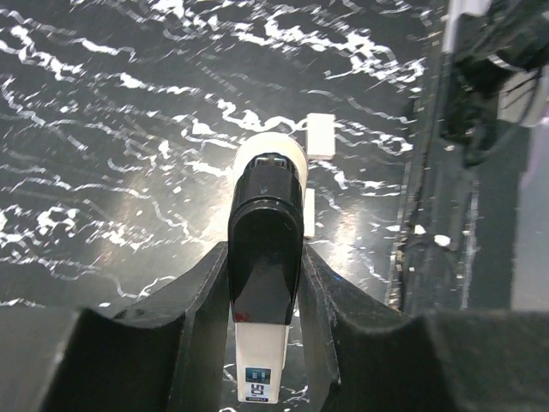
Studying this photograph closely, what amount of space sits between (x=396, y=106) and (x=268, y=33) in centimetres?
19.4

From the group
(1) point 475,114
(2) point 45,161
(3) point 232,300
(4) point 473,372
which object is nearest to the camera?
(4) point 473,372

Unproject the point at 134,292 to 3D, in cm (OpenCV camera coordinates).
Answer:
(-14.1, 8.8, 35.3)

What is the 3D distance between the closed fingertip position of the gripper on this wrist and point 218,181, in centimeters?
25.1

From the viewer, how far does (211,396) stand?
0.100m

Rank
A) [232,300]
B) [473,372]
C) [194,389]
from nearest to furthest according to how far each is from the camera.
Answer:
[473,372], [194,389], [232,300]

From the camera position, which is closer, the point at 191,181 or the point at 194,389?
the point at 194,389

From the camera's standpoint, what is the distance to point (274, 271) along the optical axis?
12.6cm

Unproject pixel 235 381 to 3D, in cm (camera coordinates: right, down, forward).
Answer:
(-3.3, 17.4, 33.6)

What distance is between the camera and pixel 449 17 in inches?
18.47

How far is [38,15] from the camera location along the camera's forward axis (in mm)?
433

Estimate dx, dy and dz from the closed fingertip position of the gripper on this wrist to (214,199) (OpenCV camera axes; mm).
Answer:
(-60, -29, 234)

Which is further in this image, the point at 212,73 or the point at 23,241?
the point at 212,73

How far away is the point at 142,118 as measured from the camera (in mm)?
404

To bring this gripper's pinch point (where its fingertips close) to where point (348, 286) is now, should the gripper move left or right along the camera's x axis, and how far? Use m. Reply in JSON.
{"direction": "right", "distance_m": 0.024}

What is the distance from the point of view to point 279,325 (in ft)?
0.473

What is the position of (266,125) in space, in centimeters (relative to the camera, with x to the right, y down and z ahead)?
(-0.2, -10.1, 41.0)

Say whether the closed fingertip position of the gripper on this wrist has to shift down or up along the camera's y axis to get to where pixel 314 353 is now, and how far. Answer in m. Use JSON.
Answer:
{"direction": "down", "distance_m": 0.025}

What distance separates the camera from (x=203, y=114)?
1.343 ft

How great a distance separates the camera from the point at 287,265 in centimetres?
12.4

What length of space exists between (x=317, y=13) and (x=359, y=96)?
13.8cm

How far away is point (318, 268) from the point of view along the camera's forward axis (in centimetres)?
10.9

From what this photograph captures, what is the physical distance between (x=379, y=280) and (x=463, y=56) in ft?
1.021

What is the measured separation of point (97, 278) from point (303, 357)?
232 mm

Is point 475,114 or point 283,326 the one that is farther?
point 475,114

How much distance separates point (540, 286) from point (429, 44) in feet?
1.101

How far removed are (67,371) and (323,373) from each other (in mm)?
65
